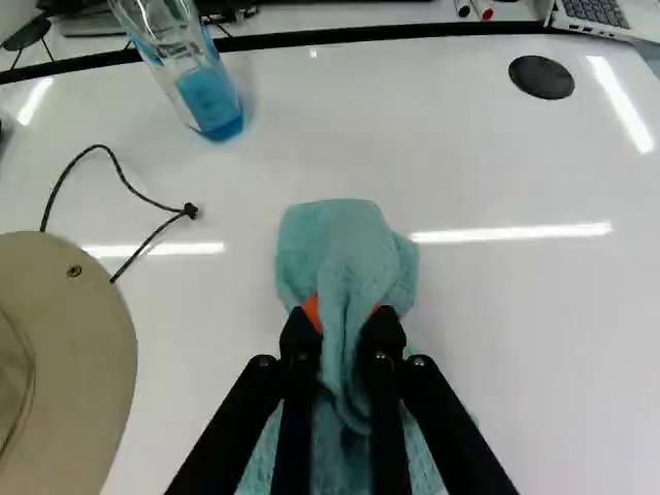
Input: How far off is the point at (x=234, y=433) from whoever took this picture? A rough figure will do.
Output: 9 cm.
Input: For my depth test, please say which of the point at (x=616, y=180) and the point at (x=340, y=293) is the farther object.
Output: The point at (x=616, y=180).
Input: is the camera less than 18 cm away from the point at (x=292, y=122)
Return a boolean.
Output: False
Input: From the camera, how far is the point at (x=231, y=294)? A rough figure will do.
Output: 24 cm.
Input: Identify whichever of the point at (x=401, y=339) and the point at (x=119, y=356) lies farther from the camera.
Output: The point at (x=119, y=356).
